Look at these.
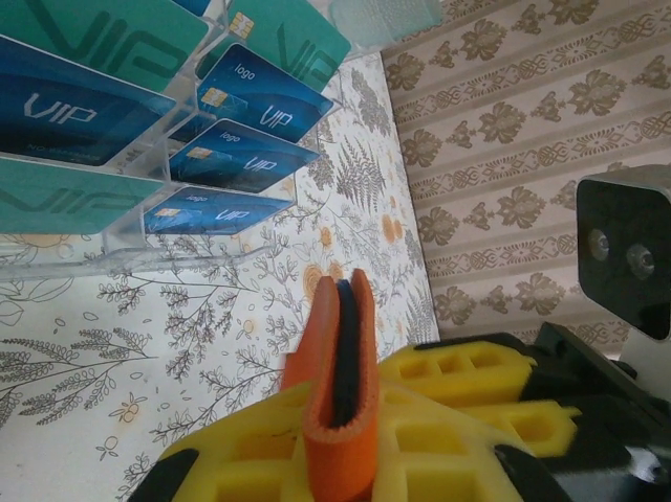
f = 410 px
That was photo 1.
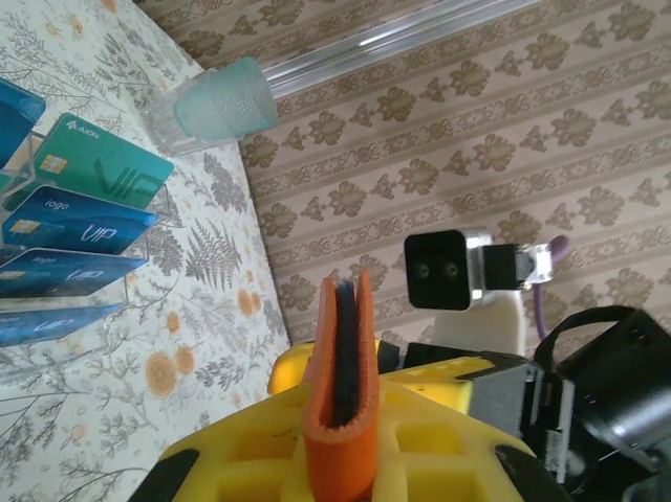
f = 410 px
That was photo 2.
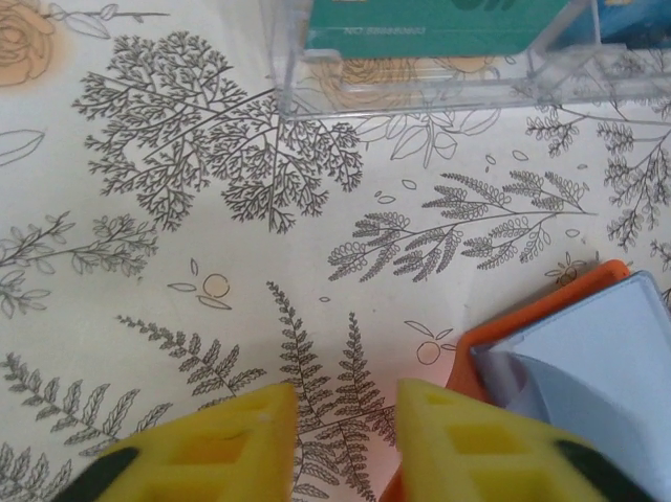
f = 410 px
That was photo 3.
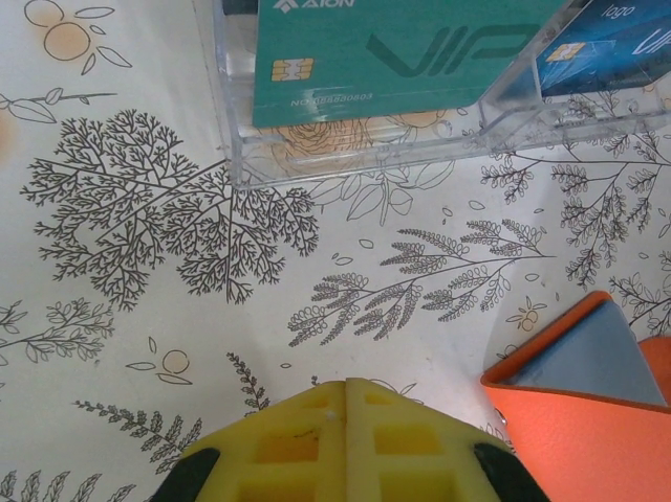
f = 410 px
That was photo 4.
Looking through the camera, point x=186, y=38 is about 13.2 centimeters away.
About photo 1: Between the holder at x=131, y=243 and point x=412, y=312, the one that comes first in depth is the holder at x=131, y=243.
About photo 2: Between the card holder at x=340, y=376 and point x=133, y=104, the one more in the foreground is the card holder at x=340, y=376.
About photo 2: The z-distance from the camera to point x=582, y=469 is 22.5 centimeters.
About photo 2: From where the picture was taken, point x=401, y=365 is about 21.5 centimeters away.
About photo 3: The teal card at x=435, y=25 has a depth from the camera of 12.9 centimeters.
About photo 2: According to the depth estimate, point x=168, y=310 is 40.0 centimeters from the camera.
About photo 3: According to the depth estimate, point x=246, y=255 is 12.6 centimeters from the camera.
